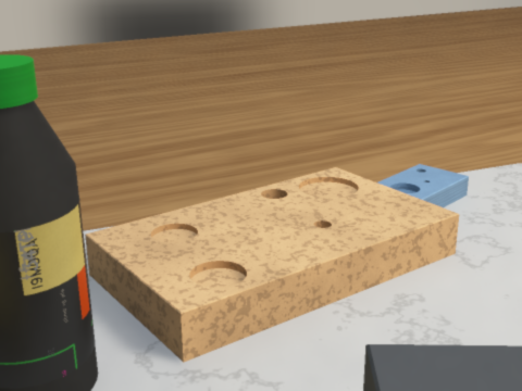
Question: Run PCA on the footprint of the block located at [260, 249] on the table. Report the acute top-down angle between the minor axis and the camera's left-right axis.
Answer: Roughly 54°.

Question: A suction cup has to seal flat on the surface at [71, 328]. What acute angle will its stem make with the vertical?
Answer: Roughly 90°.

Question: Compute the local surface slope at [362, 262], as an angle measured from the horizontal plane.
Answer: Roughly 90°.

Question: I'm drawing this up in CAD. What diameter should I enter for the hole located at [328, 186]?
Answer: Roughly 1.4 inches.

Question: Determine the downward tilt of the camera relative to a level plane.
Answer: Roughly 21°.

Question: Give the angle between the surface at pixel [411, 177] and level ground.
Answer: Roughly 0°.

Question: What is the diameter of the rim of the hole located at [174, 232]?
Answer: Roughly 1.0 inches.

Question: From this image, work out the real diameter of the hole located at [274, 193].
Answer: Roughly 0.6 inches.

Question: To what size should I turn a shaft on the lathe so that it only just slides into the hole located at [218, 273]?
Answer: Roughly 1.0 inches.

